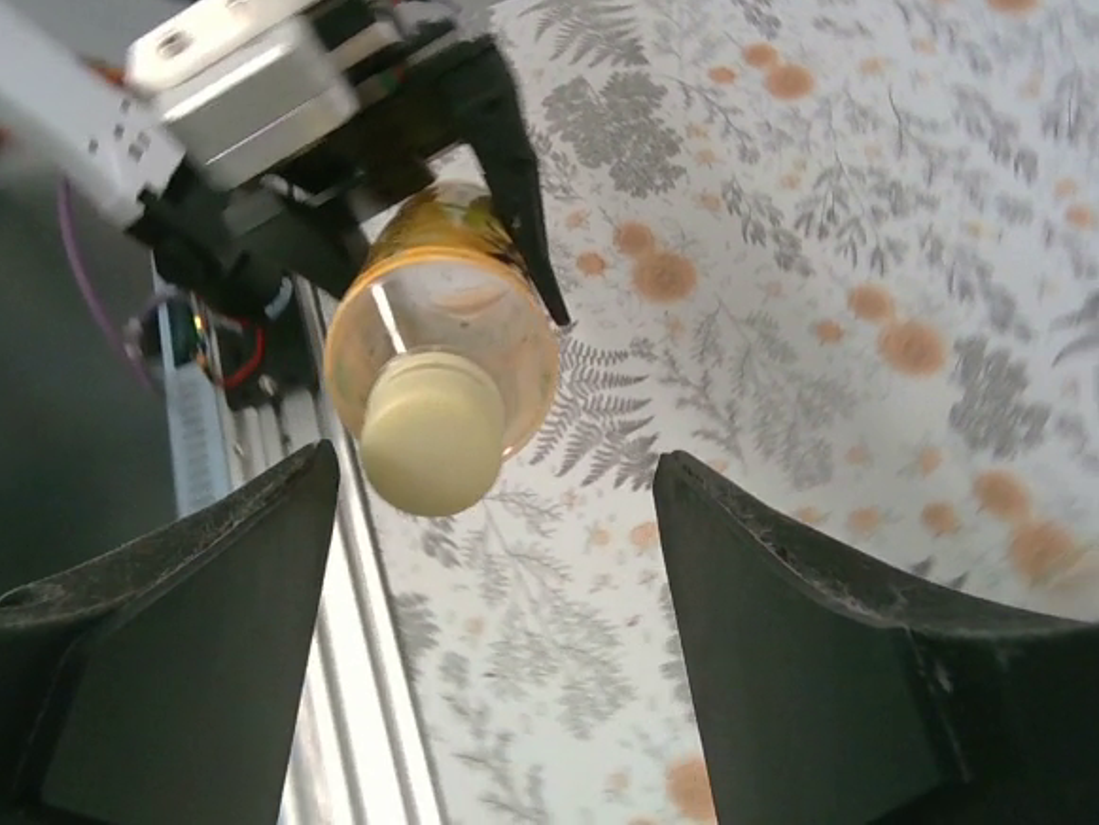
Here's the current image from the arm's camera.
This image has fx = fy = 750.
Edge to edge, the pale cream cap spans 1.2 in.
